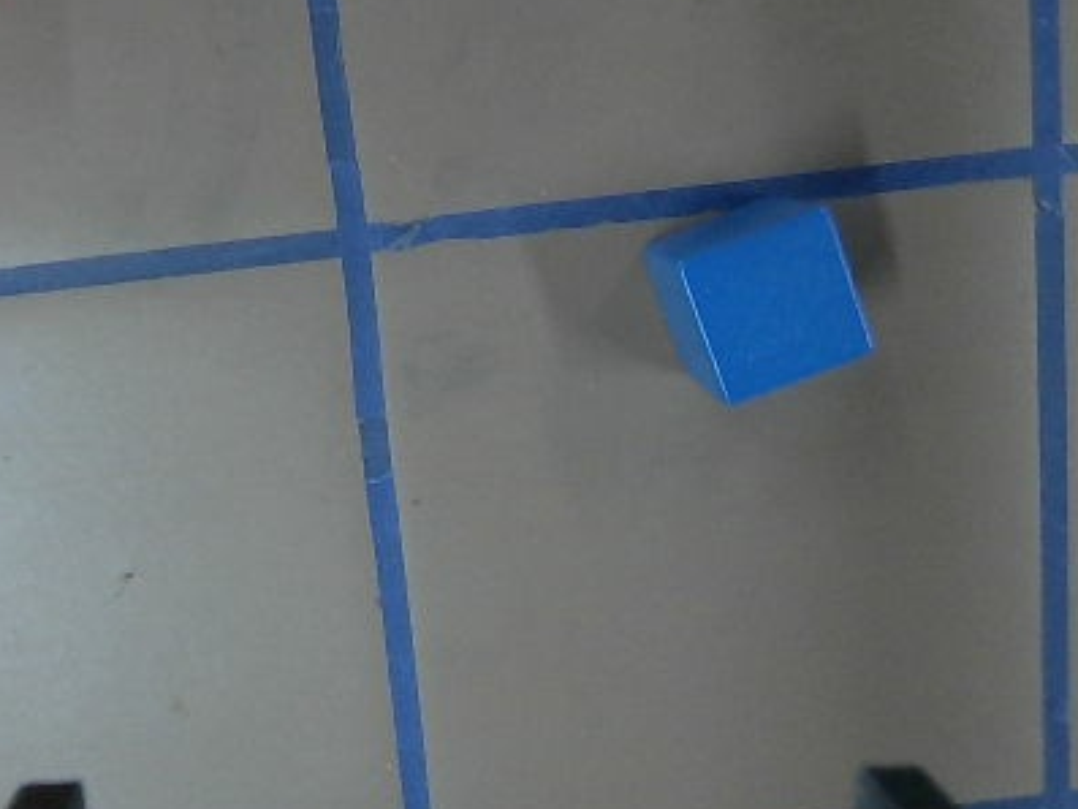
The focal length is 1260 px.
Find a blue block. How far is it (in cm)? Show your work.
Position in the image: (753, 286)
Endpoints: (673, 331), (849, 267)
Apparent size = √((849 − 673)² + (331 − 267)²) = 187 px
Physical size ≈ 5.7 cm
Distance = focal length × physical size ÷ apparent size = 1260 × 5.7 ÷ 187 = 38.4 cm
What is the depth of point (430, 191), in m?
0.427
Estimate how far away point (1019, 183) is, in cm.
42.8
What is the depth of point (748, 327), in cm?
38.5
